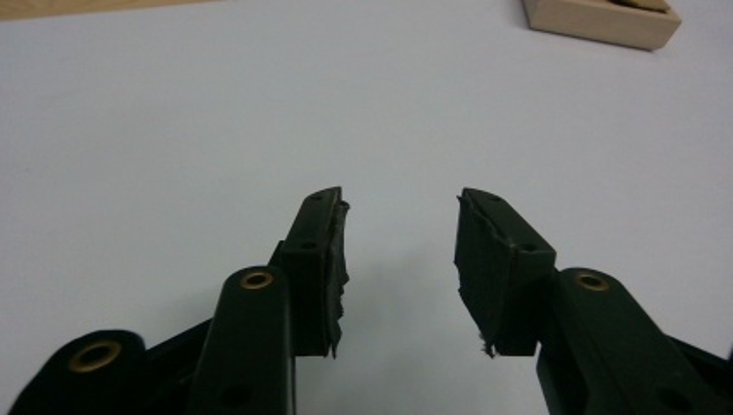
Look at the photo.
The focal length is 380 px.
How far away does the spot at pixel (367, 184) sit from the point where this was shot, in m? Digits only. 0.200
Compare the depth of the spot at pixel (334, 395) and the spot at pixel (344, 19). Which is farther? spot at pixel (344, 19)
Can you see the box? yes
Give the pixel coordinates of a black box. can't see any black box
